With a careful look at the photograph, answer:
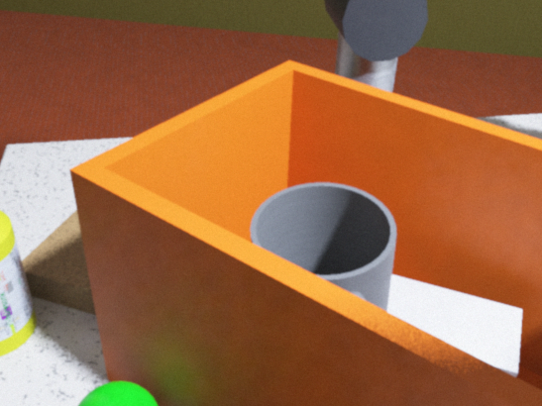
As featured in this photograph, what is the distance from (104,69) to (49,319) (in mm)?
2182

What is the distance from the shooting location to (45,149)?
673mm

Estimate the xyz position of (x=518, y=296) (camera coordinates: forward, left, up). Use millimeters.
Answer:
(415, -167, -63)

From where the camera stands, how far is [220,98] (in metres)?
0.403

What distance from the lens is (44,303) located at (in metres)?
0.483

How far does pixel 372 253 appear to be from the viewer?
358mm

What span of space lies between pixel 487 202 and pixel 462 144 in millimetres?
42

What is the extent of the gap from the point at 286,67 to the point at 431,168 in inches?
5.03

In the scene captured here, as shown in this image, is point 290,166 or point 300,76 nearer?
point 300,76

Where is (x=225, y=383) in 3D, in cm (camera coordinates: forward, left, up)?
(32.8, 2.4, -9.6)

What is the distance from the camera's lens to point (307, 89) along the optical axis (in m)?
0.445

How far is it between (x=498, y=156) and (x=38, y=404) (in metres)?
0.336

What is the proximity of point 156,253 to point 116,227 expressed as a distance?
0.029m

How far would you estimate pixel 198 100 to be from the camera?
2292 millimetres

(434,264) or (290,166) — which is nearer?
(434,264)

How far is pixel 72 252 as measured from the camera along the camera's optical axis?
49.3 centimetres

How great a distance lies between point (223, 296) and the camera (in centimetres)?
29.2

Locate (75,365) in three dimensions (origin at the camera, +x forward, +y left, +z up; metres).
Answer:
(0.434, 0.136, -0.114)

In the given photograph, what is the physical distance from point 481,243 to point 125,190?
0.789ft

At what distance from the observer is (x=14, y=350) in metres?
0.443
